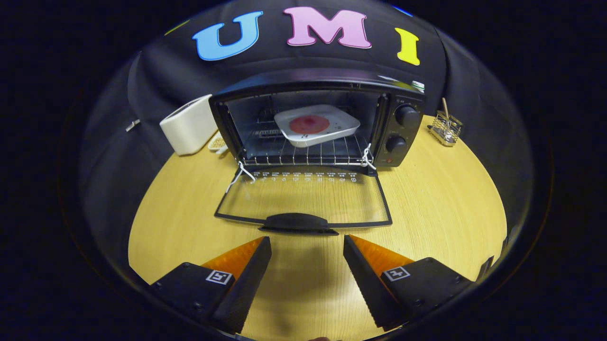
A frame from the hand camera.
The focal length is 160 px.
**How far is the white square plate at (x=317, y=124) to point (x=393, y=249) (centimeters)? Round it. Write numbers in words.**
Twenty-eight centimetres.

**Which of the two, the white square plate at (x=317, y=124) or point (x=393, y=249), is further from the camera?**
The white square plate at (x=317, y=124).

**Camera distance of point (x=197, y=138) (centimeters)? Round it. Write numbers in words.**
Thirty-seven centimetres.

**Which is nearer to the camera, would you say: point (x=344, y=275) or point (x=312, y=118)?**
Point (x=344, y=275).

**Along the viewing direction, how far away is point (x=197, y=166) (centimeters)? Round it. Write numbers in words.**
Thirty-five centimetres.

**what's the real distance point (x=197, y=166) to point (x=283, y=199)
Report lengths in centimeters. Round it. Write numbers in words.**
Twenty-nine centimetres.

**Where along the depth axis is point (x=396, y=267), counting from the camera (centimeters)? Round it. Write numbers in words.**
Eight centimetres.

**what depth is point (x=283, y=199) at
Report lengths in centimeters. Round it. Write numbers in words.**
Twenty-six centimetres.

